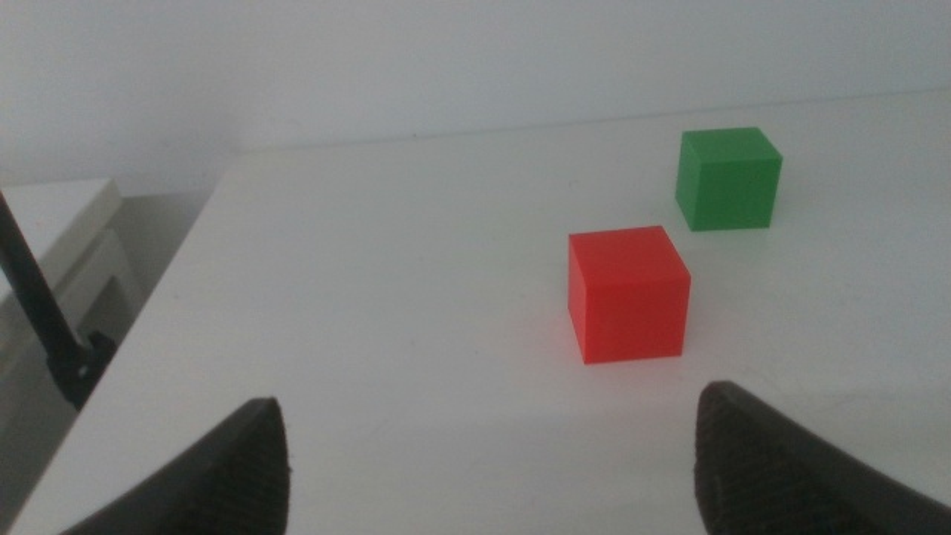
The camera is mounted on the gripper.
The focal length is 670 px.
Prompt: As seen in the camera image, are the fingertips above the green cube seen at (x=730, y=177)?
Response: No

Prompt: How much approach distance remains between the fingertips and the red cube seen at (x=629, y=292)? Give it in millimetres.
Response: 189 mm

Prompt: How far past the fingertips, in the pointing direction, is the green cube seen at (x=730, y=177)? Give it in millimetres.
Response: 316 mm

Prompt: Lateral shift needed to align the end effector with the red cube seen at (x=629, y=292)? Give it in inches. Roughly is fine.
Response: 3 in to the right

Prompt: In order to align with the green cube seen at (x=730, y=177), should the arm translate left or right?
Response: Right

